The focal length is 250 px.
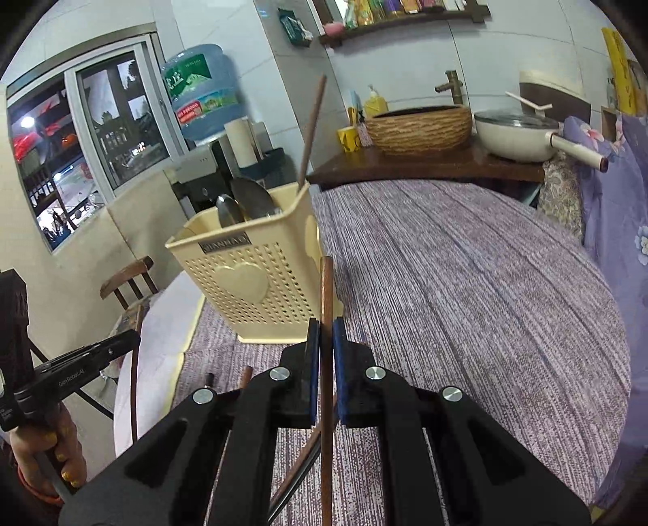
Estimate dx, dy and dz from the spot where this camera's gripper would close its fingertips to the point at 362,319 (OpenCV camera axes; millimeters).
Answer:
(41, 29, 143)

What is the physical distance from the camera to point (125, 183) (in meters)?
0.74

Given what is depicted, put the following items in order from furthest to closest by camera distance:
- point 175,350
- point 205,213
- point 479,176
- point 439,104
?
point 439,104 > point 479,176 > point 175,350 > point 205,213

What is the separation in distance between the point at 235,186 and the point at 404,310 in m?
0.22

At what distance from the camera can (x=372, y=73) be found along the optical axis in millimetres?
874

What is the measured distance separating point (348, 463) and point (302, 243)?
18.4 cm

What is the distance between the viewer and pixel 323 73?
2.892ft

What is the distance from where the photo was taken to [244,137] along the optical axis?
0.71 metres

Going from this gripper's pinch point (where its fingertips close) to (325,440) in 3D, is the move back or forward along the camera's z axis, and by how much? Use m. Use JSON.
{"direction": "back", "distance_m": 0.035}

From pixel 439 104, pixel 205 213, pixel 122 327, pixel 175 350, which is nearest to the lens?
pixel 205 213

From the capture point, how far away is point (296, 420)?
0.06m

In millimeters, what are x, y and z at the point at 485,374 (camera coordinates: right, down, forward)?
(143, 101, 171)

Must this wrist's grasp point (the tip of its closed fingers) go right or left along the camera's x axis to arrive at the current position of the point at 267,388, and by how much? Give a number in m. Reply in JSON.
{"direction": "left", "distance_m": 0.018}

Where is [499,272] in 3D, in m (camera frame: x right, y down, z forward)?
(0.218, 0.014, 0.254)

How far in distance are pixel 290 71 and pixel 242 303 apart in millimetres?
903

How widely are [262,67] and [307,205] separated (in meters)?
0.86

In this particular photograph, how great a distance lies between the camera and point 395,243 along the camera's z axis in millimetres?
370

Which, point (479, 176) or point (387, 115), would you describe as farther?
point (387, 115)

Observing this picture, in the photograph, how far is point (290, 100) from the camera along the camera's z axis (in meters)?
0.76

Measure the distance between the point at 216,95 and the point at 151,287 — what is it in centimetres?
72.1

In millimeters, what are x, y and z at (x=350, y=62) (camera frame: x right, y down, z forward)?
(120, -923, 874)

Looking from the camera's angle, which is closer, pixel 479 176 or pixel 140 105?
pixel 479 176

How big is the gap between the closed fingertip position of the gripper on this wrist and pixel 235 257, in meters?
0.11

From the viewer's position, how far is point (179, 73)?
580 mm

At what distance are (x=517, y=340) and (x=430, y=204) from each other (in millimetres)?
317

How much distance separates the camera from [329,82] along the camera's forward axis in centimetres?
92.4

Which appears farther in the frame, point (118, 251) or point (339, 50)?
point (339, 50)
